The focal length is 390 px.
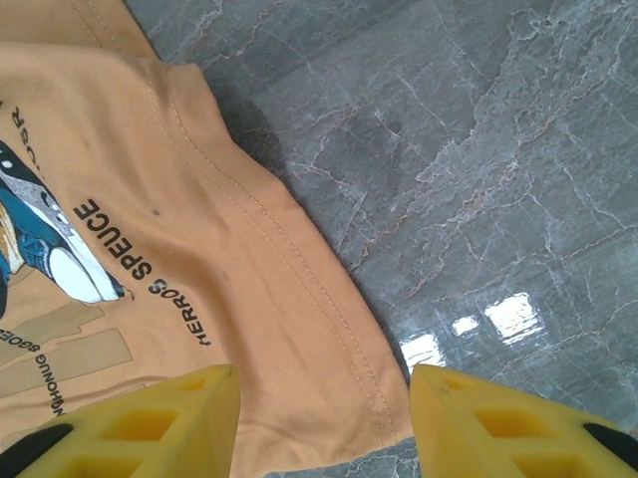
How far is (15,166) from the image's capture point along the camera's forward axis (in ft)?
0.50

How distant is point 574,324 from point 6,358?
262mm

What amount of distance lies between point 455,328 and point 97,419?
0.14m

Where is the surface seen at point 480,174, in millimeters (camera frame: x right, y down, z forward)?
(61, -24, 150)

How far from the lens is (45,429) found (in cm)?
6.2

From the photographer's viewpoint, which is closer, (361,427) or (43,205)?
(43,205)

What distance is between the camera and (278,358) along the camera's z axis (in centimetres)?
17.5

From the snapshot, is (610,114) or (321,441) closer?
(610,114)

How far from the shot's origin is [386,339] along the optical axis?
169 millimetres

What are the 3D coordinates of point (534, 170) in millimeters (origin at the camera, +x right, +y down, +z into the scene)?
(81, -25, 147)

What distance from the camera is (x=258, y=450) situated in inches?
7.27

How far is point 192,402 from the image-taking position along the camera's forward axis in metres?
0.07

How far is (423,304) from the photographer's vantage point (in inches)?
6.44

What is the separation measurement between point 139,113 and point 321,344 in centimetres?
11.3

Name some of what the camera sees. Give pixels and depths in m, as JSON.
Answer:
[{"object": "t-shirt", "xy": [249, 299], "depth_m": 0.170}]

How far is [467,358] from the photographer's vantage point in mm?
167

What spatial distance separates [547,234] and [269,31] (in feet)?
0.44
